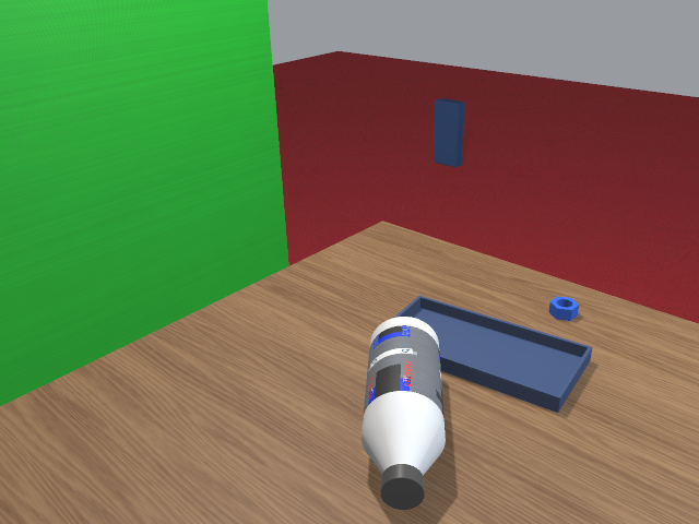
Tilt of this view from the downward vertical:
63 degrees
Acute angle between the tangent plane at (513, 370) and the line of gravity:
90 degrees
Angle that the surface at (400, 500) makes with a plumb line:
0 degrees
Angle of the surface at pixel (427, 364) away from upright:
52 degrees
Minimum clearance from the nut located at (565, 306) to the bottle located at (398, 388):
16.4cm
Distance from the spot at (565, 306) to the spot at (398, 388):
29.1cm
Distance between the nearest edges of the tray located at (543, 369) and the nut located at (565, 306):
5.5cm
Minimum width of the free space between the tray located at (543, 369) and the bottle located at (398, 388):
0.9cm
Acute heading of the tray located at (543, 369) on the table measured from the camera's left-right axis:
35 degrees
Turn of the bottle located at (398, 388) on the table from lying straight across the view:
85 degrees
